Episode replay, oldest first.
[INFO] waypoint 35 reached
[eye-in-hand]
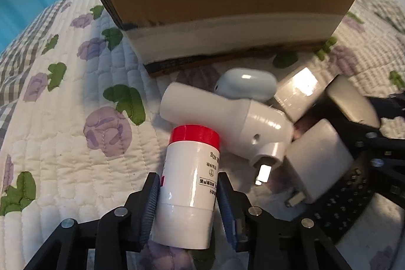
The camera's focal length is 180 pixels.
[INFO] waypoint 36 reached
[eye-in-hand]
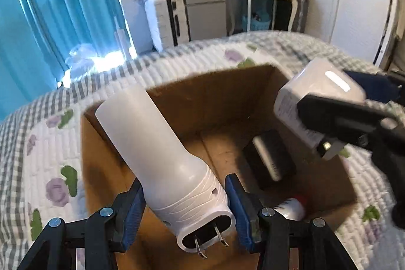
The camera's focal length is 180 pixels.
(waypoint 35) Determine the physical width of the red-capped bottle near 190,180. 3.4 cm
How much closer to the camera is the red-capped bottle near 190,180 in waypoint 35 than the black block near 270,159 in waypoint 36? 9.9 cm
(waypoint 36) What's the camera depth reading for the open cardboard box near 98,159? 15.3 cm
